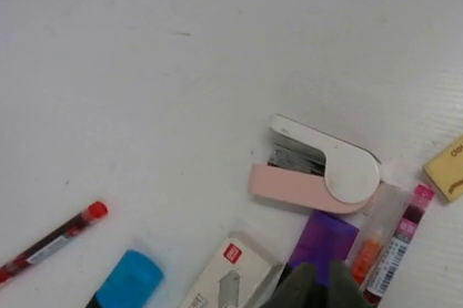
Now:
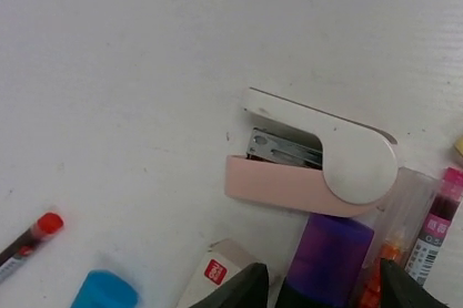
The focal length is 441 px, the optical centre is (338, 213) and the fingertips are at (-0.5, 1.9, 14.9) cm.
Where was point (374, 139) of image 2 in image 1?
[364, 156]
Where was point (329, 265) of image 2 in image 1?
[322, 252]
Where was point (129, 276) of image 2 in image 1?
[156, 256]
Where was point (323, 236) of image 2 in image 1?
[320, 230]
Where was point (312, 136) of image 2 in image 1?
[319, 152]
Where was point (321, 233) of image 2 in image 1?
[319, 227]
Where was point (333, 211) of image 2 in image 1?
[330, 207]
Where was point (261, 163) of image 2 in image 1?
[279, 169]
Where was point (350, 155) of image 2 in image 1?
[345, 167]
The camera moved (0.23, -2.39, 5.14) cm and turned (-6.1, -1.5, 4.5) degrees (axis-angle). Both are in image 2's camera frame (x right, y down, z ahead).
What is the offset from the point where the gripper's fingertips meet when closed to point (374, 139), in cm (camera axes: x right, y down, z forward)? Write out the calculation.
Match in image 1: (364, 156)
Lens distortion: small
With the camera's turn undone = (364, 156) rotated by (6.1, 1.5, -4.5) degrees = (370, 105)
Shift in y = 105 - 139 = -34 px
Pixels from centre = 105 - 213 = -108 px
Depth = (focal length * move down - pixels from centre * move ahead) / shift = (441 * (-2.39) - (-108) * 5.14) / (-34) = (-1053.99 - (-555.12)) / (-34) = -498.87 / (-34) = 14.7 cm
Right of the camera = (x - centre x) * depth / focal length = (374 - 338) * 14.7 / 441 = 1.2 cm
Down from the camera = (y - centre y) * depth / focal length = (139 - 213) * 14.7 / 441 = -2.5 cm
Offset = (right, down, depth) - fingertips = (1.2, -2.5, 14.7) - (-0.5, 1.9, 14.9) = (1.7, -4.4, -0.2) cm
Between the fingers? no
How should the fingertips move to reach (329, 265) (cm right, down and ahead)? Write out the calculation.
Match in image 1: (322, 252)
Lens distortion: small
With the camera's turn undone = (322, 252) rotated by (6.1, 1.5, -4.5) degrees = (335, 206)
Shift in y = 206 - 265 = -59 px
Pixels from centre = 206 - 213 = -7 px
Depth = (focal length * move down - pixels from centre * move ahead) / shift = (441 * (-2.39) - (-7) * 5.14) / (-59) = (-1053.99 - (-35.98)) / (-59) = -1018.01 / (-59) = 17.3 cm
Right of the camera = (x - centre x) * depth / focal length = (329 - 338) * 17.3 / 441 = -0.4 cm
Down from the camera = (y - centre y) * depth / focal length = (265 - 213) * 17.3 / 441 = 2.0 cm
Offset = (right, down, depth) - fingertips = (-0.4, 2.0, 17.3) - (-0.5, 1.9, 14.9) = (0.1, 0.1, 2.4) cm
Between the fingers? maybe
